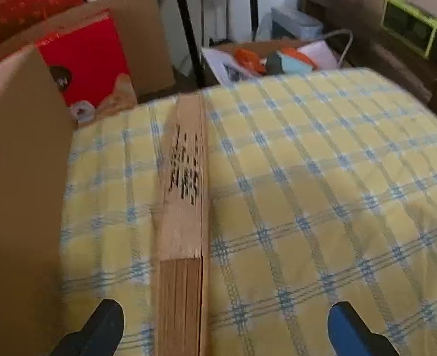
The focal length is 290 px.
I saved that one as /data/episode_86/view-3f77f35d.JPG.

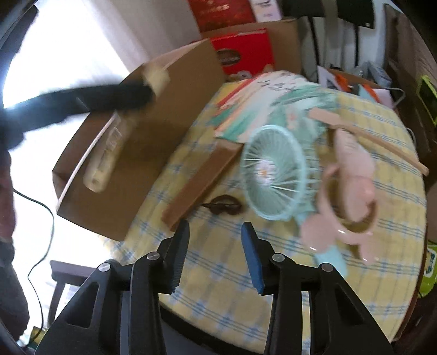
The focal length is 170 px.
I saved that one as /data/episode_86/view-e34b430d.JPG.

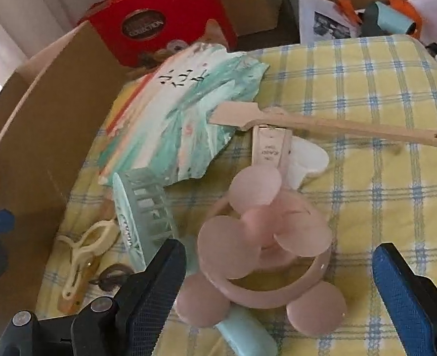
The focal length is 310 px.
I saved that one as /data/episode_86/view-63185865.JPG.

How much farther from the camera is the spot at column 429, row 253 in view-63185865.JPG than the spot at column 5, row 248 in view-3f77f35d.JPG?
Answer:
2.1 cm
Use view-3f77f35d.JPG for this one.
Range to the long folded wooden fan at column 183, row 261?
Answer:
17.2 cm
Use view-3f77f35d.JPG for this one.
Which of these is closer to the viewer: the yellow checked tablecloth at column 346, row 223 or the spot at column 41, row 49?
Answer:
The yellow checked tablecloth at column 346, row 223
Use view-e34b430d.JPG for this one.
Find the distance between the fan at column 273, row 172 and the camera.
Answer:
13.1 cm
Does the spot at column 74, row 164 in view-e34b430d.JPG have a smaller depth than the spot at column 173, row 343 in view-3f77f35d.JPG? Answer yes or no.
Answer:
No
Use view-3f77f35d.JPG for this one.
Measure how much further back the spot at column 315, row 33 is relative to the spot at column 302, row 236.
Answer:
58.6 cm
